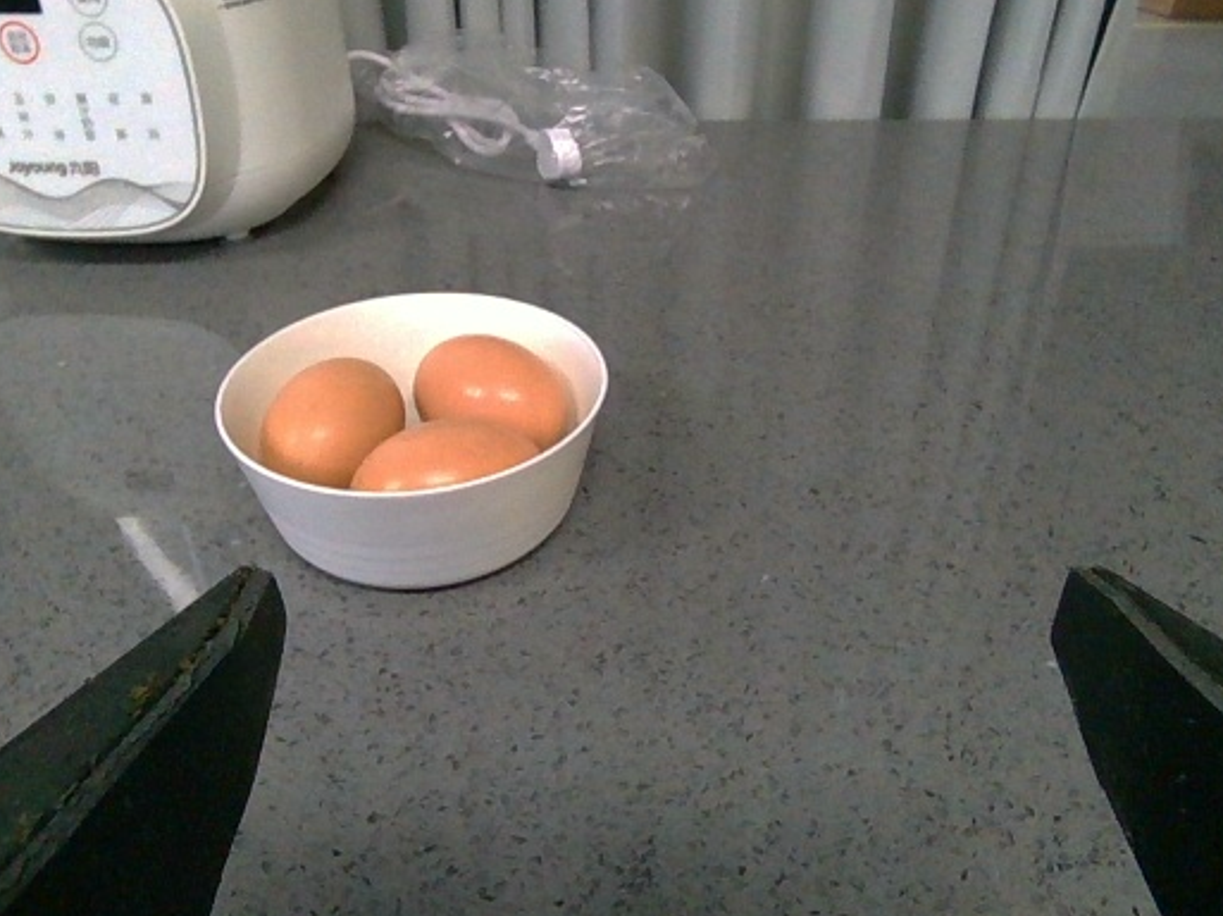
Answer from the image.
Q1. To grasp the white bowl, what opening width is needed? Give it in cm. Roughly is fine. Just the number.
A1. 10

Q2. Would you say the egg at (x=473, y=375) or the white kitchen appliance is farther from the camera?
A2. white kitchen appliance

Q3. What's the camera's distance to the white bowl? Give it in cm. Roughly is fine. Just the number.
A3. 25

